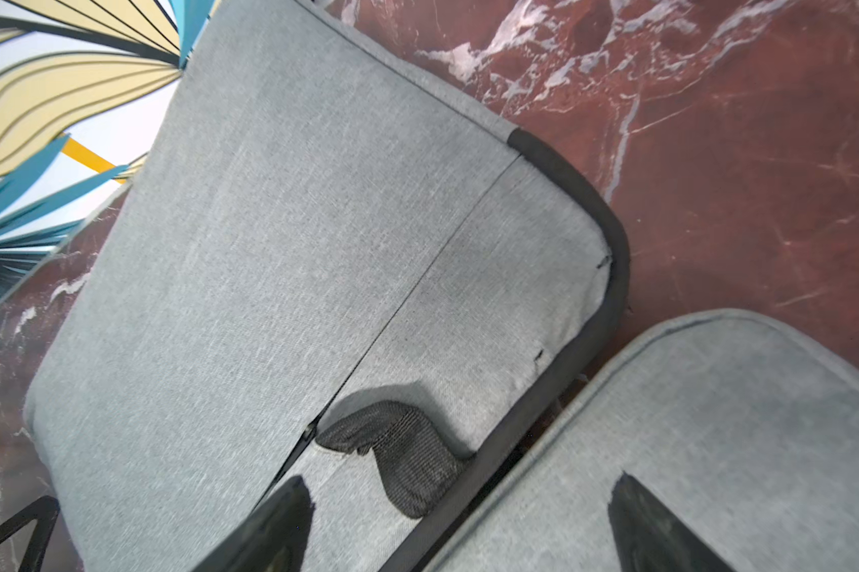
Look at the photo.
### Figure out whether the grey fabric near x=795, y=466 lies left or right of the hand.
Right

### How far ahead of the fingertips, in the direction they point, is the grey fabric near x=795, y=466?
1.0cm

